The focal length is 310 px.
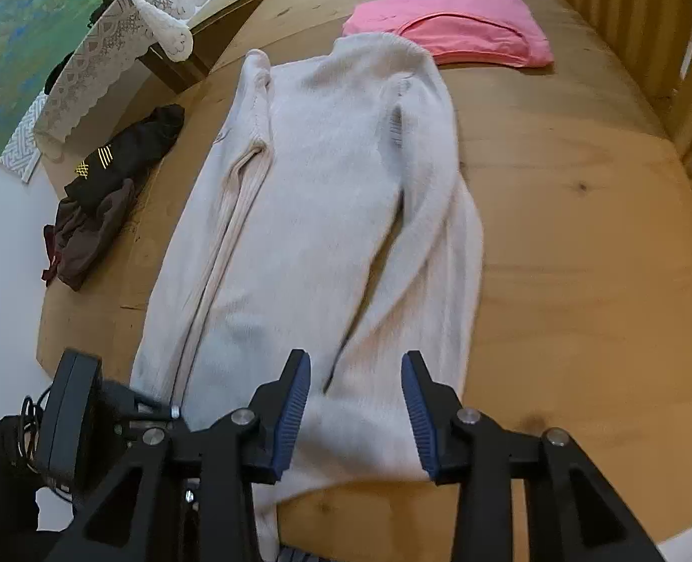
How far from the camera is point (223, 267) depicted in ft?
0.913

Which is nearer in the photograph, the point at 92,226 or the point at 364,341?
the point at 364,341

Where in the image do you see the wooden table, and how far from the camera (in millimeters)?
(579,270), 184 millimeters

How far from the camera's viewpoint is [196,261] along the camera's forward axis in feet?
0.919

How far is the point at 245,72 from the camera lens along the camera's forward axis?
32.9cm

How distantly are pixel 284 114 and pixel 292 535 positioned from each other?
435 mm

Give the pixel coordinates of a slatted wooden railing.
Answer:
(654, 20)

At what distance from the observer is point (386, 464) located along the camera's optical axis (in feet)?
0.555

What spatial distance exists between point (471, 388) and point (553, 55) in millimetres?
382

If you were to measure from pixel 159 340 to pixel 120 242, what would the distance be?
0.293 metres

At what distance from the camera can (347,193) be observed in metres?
0.258

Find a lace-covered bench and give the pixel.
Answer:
(118, 50)

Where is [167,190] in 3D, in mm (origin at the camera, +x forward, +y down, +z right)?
(414, -141, -281)

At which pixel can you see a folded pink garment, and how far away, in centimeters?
(454, 25), 27.0 centimeters

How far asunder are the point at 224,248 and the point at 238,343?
0.091 metres

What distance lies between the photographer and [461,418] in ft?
0.248

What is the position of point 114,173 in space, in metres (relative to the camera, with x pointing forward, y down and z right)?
(0.409, -0.186, -0.411)

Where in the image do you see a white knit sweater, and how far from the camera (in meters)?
[314,225], 0.261 meters

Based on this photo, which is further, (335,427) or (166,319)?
(166,319)

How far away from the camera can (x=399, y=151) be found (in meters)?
0.249

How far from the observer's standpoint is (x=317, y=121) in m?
0.299

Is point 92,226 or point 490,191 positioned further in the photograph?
point 92,226
